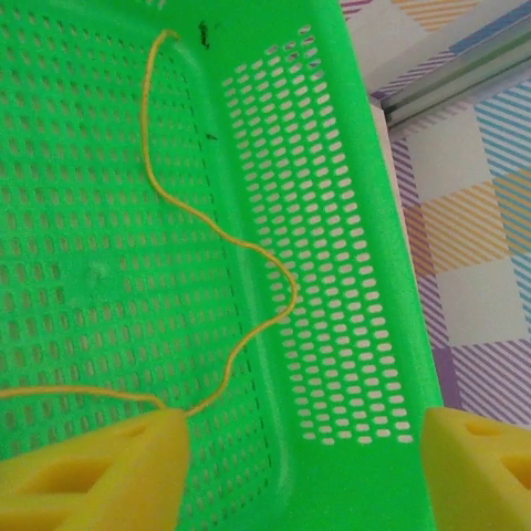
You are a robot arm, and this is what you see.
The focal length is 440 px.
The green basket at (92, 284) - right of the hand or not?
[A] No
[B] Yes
A
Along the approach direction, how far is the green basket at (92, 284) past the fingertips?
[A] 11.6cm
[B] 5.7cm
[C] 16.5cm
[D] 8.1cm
A
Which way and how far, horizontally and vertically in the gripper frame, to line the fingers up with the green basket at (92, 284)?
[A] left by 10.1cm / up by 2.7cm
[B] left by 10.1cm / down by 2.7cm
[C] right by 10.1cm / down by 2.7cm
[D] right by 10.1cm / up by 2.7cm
B
